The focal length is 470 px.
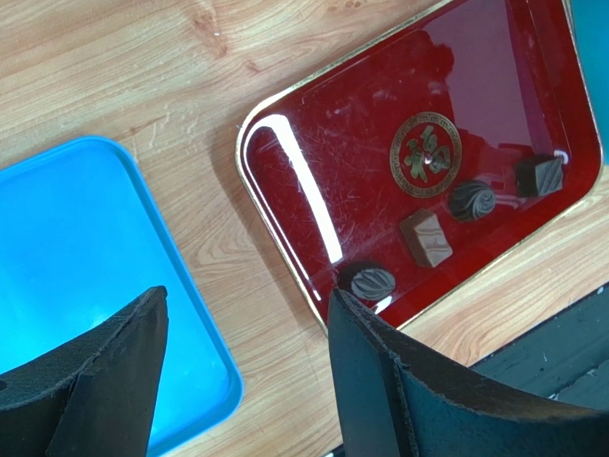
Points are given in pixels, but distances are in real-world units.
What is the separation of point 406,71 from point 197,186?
0.150m

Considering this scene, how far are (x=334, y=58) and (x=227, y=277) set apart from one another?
0.480 ft

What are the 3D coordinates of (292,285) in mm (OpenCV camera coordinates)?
(-9, 37, 302)

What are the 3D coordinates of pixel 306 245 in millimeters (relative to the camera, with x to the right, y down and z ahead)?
(0, 11, 299)

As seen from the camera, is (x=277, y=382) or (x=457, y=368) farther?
(x=277, y=382)

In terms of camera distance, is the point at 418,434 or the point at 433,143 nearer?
the point at 418,434

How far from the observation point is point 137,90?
0.248 metres

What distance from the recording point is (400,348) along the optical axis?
9.9 centimetres

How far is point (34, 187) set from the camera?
9.14 inches

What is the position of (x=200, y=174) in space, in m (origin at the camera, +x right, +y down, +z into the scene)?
(-0.060, -0.031, 0.268)

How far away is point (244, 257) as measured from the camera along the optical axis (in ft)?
0.940

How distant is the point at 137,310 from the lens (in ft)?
0.373

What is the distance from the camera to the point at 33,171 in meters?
0.231

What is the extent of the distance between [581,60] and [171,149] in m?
0.298

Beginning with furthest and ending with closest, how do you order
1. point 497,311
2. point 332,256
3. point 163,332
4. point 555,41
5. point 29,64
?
1. point 497,311
2. point 555,41
3. point 332,256
4. point 29,64
5. point 163,332

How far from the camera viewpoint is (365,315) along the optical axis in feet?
0.397

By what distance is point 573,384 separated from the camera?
1.350 ft

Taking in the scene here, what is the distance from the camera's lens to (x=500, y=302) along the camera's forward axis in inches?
14.72

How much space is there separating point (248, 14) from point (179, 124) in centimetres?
7.3

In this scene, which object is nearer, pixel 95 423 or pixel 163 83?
pixel 95 423

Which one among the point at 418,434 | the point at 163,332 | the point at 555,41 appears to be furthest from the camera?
the point at 555,41

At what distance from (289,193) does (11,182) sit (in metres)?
0.154

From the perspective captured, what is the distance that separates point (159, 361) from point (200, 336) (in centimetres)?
15.4
